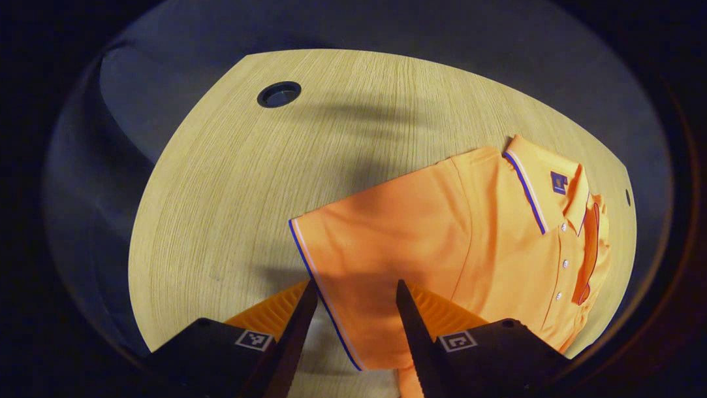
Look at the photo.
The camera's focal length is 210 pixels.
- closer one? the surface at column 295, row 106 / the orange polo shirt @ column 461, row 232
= orange polo shirt @ column 461, row 232
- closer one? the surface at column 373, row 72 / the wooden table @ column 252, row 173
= wooden table @ column 252, row 173
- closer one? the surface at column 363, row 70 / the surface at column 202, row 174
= surface at column 202, row 174
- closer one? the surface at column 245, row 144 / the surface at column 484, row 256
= surface at column 484, row 256
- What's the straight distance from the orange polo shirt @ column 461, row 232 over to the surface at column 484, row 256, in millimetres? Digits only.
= 33
